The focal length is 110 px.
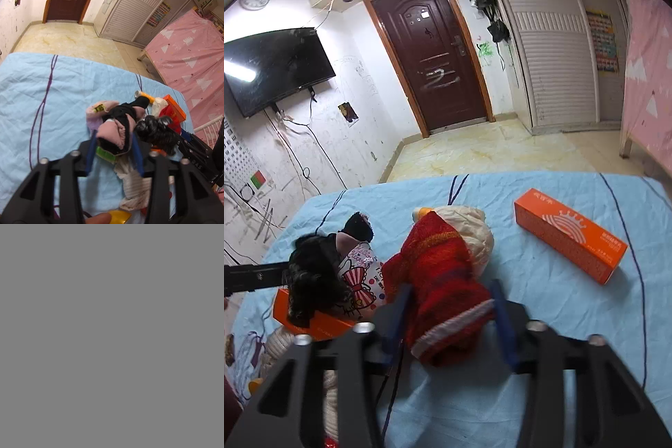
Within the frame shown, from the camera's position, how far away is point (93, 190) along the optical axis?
0.116 metres

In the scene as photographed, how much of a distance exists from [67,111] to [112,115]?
0.072 metres

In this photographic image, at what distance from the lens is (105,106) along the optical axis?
143 mm

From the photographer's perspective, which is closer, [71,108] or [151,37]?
[71,108]

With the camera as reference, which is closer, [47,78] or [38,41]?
[47,78]

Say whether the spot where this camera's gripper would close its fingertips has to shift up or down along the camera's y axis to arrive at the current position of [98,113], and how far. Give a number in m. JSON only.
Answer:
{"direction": "up", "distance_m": 0.029}

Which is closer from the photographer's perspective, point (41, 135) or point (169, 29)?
point (41, 135)

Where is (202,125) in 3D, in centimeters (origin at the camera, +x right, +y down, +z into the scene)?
(65.0, 10.6, 55.9)

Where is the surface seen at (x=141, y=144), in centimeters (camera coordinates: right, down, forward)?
(2.7, 3.0, 9.2)

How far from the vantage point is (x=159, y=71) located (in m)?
1.451

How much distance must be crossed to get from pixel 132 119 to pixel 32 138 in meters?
0.138

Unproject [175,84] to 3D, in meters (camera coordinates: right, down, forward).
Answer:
(0.894, -0.384, 1.275)

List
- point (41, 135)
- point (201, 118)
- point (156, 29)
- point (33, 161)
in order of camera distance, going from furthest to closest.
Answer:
point (156, 29)
point (201, 118)
point (41, 135)
point (33, 161)

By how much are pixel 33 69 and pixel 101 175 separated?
8.40 inches

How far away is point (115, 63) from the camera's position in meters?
1.471

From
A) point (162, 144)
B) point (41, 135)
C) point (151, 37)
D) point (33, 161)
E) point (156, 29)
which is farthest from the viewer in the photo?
point (151, 37)

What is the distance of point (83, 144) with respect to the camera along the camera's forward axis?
0.092 metres

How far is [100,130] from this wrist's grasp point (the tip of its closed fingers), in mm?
28

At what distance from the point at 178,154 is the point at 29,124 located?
0.313 m

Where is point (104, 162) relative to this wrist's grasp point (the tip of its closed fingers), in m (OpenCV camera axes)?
(-0.014, 0.042, 0.011)

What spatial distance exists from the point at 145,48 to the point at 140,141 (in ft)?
6.410

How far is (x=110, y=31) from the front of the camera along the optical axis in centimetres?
158.3

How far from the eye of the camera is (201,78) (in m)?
0.974

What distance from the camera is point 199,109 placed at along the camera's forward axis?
1.040 m

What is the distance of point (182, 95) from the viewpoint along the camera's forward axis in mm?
349

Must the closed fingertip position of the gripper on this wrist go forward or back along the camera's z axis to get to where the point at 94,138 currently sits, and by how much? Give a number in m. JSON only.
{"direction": "back", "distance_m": 0.029}

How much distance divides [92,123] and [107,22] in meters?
1.987
